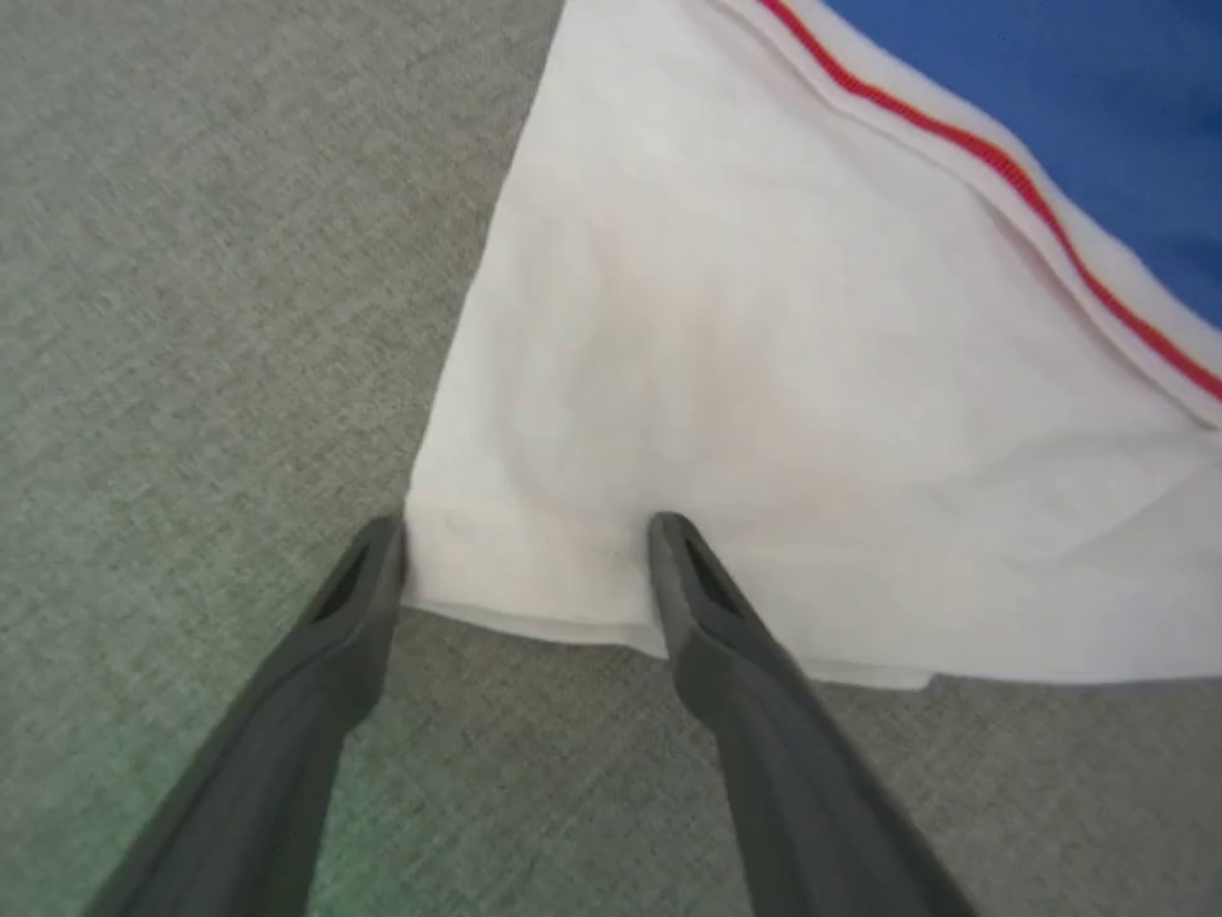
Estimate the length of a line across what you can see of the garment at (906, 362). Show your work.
Physical size ≈ 13.1 cm
Endpoints: (470, 291), (1194, 409)
Apparent size = √((1194 - 470)² + (409 - 291)²) = 734 px
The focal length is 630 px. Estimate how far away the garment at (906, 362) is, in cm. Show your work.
Depth = focal length × physical size / apparent size = 630 × 13.1 / 734 = 11.2 cm
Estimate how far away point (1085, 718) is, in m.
0.104
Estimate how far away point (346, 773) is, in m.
0.090
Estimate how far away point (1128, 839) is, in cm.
10.0
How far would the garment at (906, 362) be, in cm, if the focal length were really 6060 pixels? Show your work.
Depth = focal length × physical size / apparent size = 6060 × 13.1 / 734 = 108.2 cm
